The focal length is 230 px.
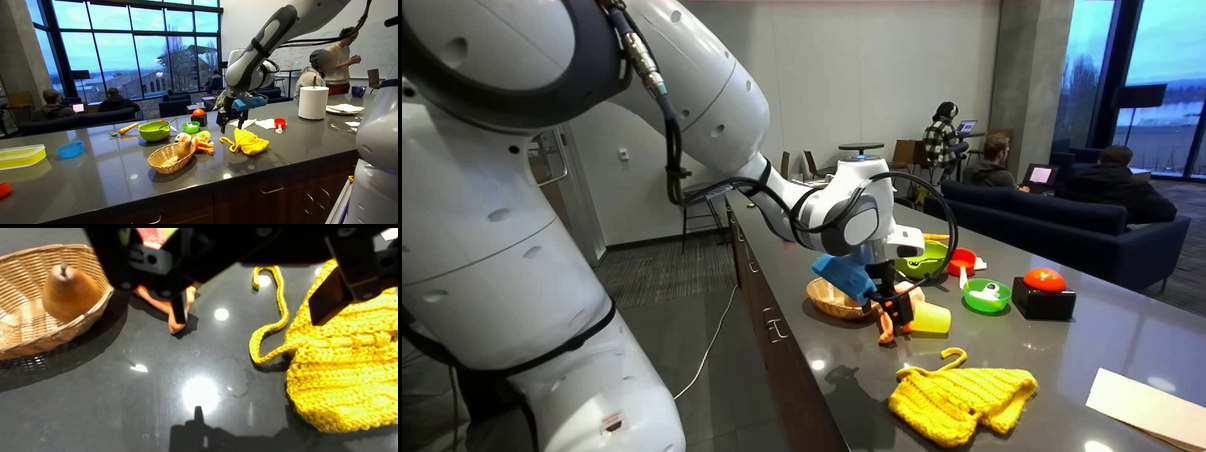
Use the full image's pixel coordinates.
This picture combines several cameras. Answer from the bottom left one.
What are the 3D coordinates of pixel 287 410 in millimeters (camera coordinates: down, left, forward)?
(74, -93, 243)

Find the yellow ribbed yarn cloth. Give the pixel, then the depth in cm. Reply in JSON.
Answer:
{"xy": [342, 376], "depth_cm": 20.6}

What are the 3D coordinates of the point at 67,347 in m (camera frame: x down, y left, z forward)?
(0.008, 0.173, 0.298)

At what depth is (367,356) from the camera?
8.13 inches

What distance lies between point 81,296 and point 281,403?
26.0 cm

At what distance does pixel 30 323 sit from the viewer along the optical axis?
0.31m

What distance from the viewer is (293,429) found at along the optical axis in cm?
23.3

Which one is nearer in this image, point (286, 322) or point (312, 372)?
point (312, 372)

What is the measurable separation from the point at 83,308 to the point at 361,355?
0.30 meters

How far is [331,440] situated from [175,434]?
0.510ft

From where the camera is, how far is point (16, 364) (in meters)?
0.29

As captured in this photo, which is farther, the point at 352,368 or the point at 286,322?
the point at 286,322

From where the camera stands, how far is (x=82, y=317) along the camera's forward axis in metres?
0.26

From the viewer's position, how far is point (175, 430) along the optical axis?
9.38 inches

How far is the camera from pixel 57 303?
26.7 centimetres

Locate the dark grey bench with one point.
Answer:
[93,415]

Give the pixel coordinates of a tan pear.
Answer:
(69, 296)

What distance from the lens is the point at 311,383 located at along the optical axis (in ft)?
0.69

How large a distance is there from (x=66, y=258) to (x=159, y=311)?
0.486 ft
